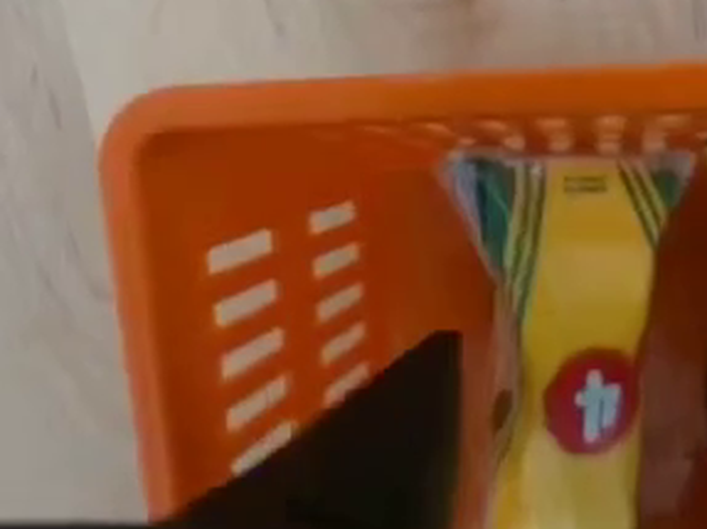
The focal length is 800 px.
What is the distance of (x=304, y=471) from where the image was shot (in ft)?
0.226

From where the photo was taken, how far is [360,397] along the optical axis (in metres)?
0.084

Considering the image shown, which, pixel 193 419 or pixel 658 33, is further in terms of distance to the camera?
pixel 658 33

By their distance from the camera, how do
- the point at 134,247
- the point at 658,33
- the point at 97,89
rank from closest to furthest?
the point at 134,247, the point at 658,33, the point at 97,89

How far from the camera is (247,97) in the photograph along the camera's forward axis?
8.0cm

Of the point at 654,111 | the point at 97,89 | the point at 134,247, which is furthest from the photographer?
the point at 97,89

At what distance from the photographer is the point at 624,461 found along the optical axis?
0.301 feet

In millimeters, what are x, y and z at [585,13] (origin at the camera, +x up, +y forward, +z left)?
(42, 127, -39)

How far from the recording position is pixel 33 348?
17.4cm

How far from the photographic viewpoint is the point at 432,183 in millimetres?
138

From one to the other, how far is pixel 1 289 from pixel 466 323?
94 mm

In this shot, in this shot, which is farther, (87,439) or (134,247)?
(87,439)

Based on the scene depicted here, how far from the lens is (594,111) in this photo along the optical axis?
68 millimetres

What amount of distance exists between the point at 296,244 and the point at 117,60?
62 millimetres

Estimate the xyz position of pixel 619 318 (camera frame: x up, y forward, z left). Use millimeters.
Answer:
(-6, 88, -30)

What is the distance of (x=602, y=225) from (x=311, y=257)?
0.048 m

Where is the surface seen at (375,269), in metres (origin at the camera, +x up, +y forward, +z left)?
(-0.001, 0.138, -0.004)

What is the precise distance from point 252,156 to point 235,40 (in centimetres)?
5.1

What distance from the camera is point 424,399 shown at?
8.4 centimetres

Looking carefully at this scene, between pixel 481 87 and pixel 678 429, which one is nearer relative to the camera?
pixel 481 87

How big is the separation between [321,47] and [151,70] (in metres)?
0.032

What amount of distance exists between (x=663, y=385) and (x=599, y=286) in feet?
0.166

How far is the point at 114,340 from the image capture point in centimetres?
16.9
